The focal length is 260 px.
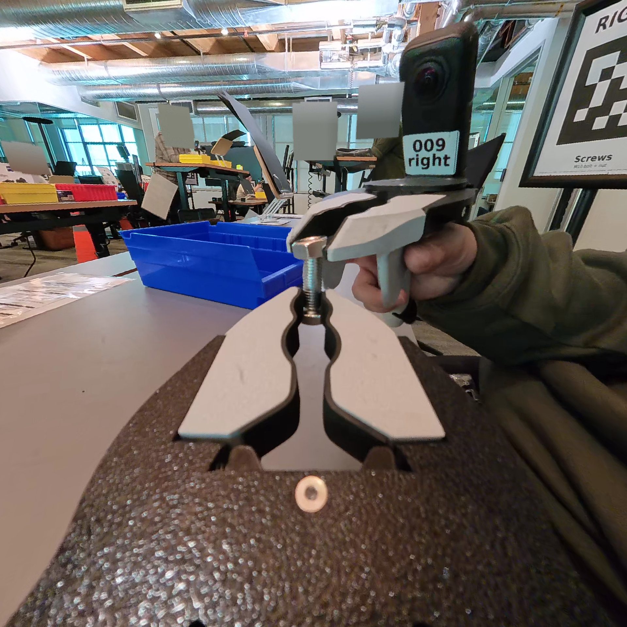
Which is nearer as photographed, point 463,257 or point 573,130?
point 463,257

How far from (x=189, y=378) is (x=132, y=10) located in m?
4.686

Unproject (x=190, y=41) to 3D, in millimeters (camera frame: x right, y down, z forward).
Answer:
(-2116, -4678, 4526)

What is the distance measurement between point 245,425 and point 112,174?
263.91 inches

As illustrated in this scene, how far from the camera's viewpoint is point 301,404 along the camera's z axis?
0.773 feet

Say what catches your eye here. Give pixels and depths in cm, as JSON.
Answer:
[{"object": "silver hex nut", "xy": [312, 317], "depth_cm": 12.4}, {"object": "silver hex-head steel bolt", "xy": [311, 271], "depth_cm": 12.1}, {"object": "grey table", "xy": [102, 339], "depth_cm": 33.0}]

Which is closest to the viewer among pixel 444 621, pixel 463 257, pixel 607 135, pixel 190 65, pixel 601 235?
pixel 444 621

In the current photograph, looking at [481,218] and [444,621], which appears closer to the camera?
[444,621]

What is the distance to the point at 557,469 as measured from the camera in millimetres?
193

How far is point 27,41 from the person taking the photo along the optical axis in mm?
4040

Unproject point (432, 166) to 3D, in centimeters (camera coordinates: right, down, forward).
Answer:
(9.2, -11.4, 20.4)

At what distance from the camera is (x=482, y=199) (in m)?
4.188

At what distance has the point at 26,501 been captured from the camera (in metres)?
0.159

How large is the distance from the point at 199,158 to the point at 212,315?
3.070 meters

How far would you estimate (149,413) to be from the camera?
0.067 meters

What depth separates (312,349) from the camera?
1.040 ft

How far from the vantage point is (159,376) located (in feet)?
0.883

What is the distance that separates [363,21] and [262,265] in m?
4.097
